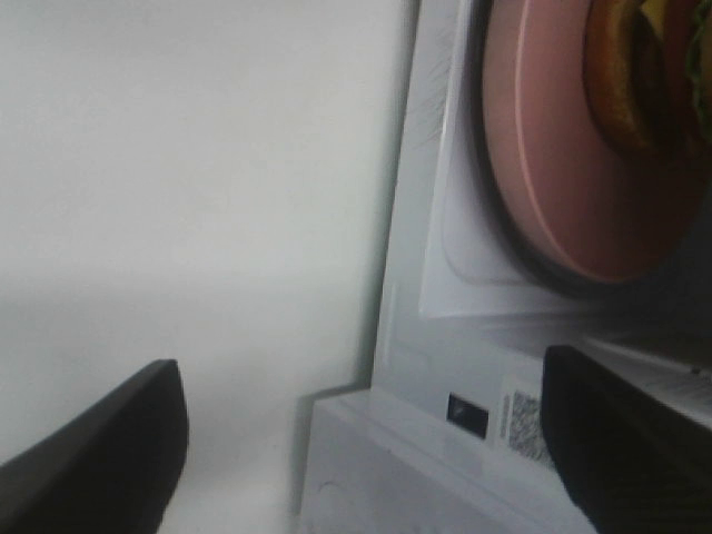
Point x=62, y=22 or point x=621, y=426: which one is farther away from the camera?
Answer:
point x=62, y=22
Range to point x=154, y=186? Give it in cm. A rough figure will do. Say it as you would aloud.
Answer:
twenty-three centimetres
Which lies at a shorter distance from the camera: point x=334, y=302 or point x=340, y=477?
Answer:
point x=340, y=477
